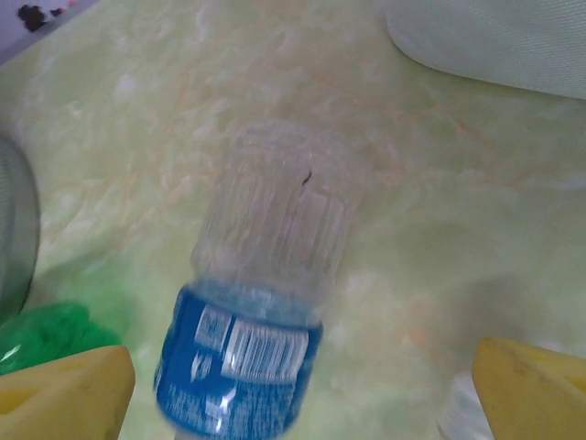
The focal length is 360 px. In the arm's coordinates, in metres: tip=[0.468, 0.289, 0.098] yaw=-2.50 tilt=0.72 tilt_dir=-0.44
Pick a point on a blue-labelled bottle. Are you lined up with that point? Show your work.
Blue-labelled bottle: pixel (243, 339)
Spot straight below the gripper: (370, 327)
Error right in the picture ≈ -0.032 m
Error up in the picture ≈ 0.001 m
Picture right, in the arm's axes = (cos(yaw), sin(yaw)) = (cos(-2.50), sin(-2.50)) = (-0.801, -0.598)
Picture up, in the arm's axes = (-sin(yaw), cos(yaw)) = (0.598, -0.801)
Move = error right · picture right + error up · picture up = -0.032 · (-0.801, -0.598) + 0.001 · (0.598, -0.801) = (0.026, 0.018) m
New position = tip + move = (0.468, 0.289) + (0.026, 0.018) = (0.494, 0.307) m
Length of the move = √(0.026² + 0.018²) = 0.032 m
Lined up (within 0.02 m)? 0.032 ≥ 0.02, so no
